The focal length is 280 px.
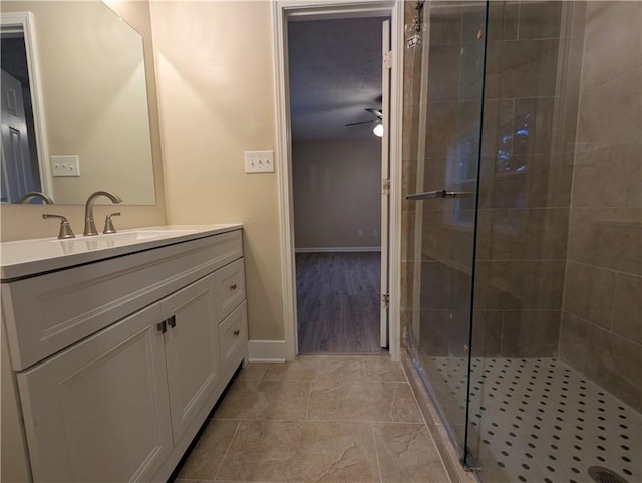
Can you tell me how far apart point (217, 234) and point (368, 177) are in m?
4.56

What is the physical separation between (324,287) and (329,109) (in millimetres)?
2496

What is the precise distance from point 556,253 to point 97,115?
2.43m

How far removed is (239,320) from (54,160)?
3.59ft

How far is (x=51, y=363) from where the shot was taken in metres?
0.56

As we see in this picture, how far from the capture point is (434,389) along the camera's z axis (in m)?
1.35

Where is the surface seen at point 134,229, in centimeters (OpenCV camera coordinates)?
(-98, -6, 150)

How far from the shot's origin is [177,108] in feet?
5.51

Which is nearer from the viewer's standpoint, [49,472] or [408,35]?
[49,472]

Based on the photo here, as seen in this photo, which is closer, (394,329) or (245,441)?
(245,441)

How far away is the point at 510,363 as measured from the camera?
1.61 m

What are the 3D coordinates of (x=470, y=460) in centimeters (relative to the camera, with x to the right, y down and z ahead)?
(52, 76, 99)

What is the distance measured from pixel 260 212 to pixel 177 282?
781 mm

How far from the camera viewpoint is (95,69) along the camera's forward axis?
1.31 meters

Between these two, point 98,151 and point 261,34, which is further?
point 261,34

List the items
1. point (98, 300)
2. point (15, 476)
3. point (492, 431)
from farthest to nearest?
point (492, 431) > point (98, 300) > point (15, 476)

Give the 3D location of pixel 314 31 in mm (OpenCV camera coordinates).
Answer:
(-52, -1661, 2258)

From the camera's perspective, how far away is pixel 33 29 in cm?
102

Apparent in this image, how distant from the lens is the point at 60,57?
3.73 feet

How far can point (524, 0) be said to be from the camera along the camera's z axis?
4.79ft

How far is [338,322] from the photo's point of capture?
2330 mm

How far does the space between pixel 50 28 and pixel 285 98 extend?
99cm

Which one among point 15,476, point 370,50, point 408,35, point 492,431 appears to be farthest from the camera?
point 370,50
